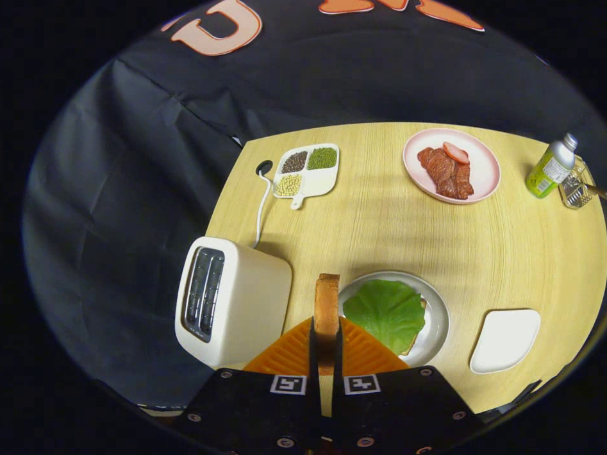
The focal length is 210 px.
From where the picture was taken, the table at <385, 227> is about 36cm away.
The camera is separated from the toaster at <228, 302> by 24cm.
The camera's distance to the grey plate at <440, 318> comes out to 24cm.
